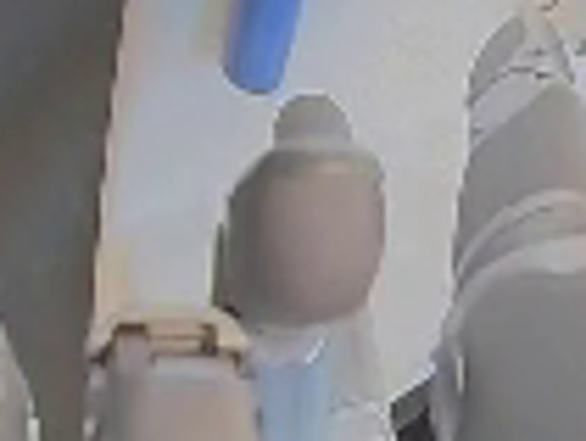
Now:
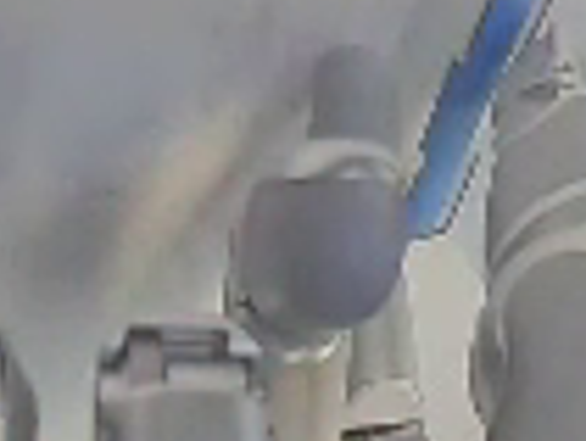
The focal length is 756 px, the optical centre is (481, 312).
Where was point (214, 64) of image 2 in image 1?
out of view
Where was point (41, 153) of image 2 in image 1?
out of view
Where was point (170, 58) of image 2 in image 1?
out of view
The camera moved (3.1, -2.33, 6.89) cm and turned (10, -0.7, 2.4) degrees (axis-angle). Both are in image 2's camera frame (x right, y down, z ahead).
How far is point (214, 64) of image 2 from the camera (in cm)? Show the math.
Match in image 1: out of view, so can't triangulate
Estimated depth ≈ 10.4 cm
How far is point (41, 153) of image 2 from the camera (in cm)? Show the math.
Match in image 1: out of view, so can't triangulate
Estimated depth ≈ 9.1 cm
